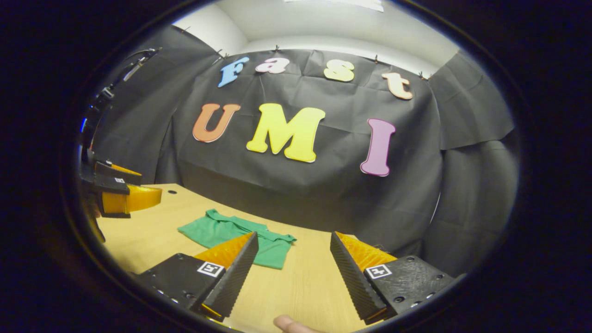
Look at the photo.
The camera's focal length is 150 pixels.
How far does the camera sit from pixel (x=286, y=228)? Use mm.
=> 640mm
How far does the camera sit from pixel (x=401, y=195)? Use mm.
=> 580mm
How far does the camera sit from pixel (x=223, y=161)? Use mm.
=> 700mm
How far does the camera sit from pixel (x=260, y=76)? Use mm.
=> 791mm
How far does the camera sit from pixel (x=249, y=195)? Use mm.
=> 687mm
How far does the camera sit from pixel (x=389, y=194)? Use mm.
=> 599mm
